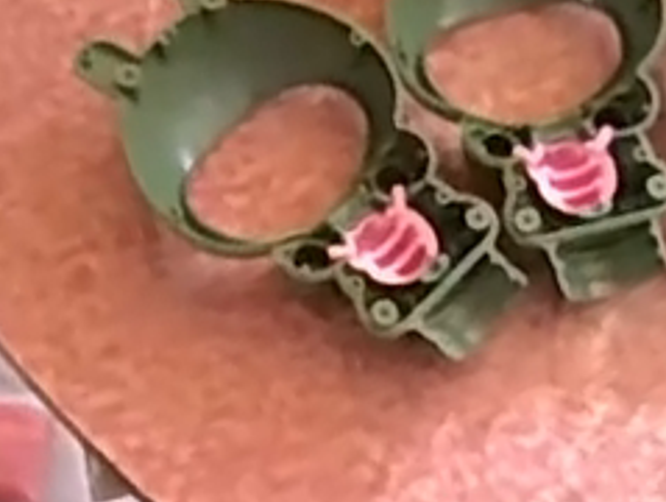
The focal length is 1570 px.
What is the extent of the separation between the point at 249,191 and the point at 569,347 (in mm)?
80

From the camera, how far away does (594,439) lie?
329 millimetres

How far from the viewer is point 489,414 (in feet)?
1.089

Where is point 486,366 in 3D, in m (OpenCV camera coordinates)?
(0.033, 0.025, 0.337)

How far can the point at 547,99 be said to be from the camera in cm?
36.3

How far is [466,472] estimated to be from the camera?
1.072ft

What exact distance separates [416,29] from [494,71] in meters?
0.027

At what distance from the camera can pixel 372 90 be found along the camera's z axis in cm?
35.0

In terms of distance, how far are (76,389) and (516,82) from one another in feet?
0.404

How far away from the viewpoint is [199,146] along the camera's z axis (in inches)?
13.66

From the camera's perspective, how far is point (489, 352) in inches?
13.33

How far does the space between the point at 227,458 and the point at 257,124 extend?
81mm

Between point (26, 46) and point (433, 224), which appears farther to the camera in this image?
point (26, 46)

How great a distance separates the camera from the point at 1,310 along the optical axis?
345 millimetres

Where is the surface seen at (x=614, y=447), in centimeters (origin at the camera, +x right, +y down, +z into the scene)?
(5.9, 4.1, 32.8)

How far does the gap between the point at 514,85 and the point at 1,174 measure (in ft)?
0.394

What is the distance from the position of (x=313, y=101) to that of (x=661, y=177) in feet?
0.275

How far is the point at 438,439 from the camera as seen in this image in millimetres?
330

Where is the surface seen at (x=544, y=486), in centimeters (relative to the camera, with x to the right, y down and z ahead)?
(4.4, 4.9, 32.5)
